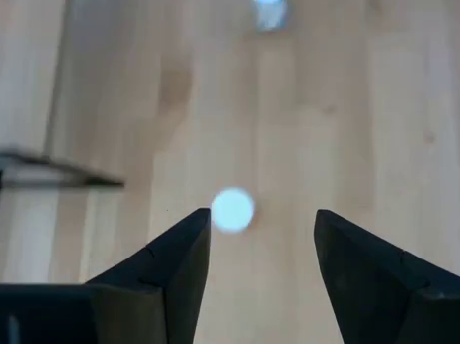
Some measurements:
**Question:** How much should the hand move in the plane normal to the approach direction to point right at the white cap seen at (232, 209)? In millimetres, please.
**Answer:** The gripper should go 14 millimetres to the left and 99 millimetres down.

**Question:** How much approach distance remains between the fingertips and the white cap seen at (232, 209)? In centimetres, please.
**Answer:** It's 20.9 centimetres.

